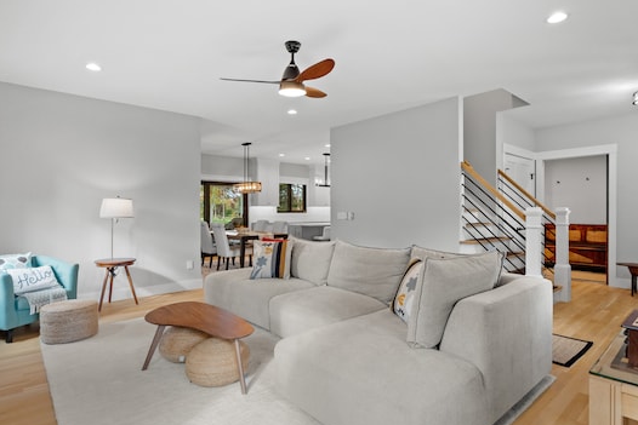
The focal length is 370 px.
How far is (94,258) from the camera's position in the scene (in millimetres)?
4759

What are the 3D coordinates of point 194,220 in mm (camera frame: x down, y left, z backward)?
(129, 1857, -5619)

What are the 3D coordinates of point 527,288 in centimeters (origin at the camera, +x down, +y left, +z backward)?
(47, -128, -224)

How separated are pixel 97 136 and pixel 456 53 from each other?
4316mm

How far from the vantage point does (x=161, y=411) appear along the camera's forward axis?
219 centimetres

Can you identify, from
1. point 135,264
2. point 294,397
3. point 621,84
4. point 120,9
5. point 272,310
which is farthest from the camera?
point 135,264

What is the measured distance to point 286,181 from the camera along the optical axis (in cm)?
1104

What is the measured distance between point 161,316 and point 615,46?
173 inches

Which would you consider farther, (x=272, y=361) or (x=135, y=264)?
(x=135, y=264)

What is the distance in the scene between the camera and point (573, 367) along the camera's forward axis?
2.70 metres

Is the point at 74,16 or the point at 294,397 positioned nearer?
the point at 294,397

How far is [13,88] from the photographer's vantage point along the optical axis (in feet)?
14.0

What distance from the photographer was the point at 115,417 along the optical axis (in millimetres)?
2144

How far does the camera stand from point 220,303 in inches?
157

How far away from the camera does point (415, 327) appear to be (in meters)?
1.99

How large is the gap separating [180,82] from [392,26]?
247 cm

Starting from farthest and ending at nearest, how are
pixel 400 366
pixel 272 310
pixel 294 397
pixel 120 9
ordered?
pixel 272 310
pixel 120 9
pixel 294 397
pixel 400 366

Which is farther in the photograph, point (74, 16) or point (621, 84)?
point (621, 84)

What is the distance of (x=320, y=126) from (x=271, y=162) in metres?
4.12

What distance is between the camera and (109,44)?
3240 millimetres

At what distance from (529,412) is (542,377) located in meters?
0.41

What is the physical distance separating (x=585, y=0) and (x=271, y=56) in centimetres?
244

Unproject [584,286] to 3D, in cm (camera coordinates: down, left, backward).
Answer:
(114, -408, -559)
